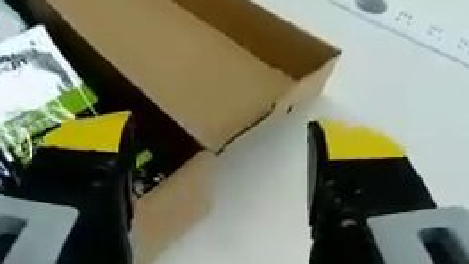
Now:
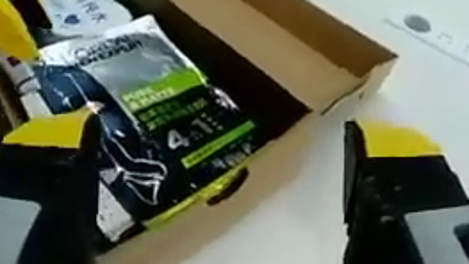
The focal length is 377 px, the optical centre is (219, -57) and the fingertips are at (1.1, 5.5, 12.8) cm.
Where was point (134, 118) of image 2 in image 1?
[9, 154]
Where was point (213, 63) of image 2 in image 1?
[106, 80]
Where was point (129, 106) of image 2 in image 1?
[4, 139]
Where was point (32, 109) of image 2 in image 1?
out of view
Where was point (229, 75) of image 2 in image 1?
[124, 94]
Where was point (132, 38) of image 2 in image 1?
[18, 55]
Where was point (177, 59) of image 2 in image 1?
[65, 77]
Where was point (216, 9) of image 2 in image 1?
[128, 10]
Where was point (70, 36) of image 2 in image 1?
out of view
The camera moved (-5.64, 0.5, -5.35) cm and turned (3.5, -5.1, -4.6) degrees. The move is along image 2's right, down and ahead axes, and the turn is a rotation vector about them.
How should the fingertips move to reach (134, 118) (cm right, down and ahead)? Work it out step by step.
Same point in image 1: (9, 154)
Lens distortion: too large to triangulate
Depth ≈ 21.6 cm
Right of the camera ≈ -5.3 cm
Down from the camera ≈ 11.1 cm
Offset = (right, down, depth) - fingertips = (-5.3, 11.1, 21.6) - (1.1, 5.5, 12.8) = (-6.4, 5.6, 8.8) cm
Between the fingers? no
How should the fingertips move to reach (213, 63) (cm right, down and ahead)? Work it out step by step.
Same point in image 1: (106, 80)
Lens distortion: too large to triangulate
Depth ≈ 27.0 cm
Right of the camera ≈ -0.5 cm
Down from the camera ≈ 8.9 cm
Offset = (right, down, depth) - fingertips = (-0.5, 8.9, 27.0) - (1.1, 5.5, 12.8) = (-1.6, 3.4, 14.2) cm
Between the fingers? no
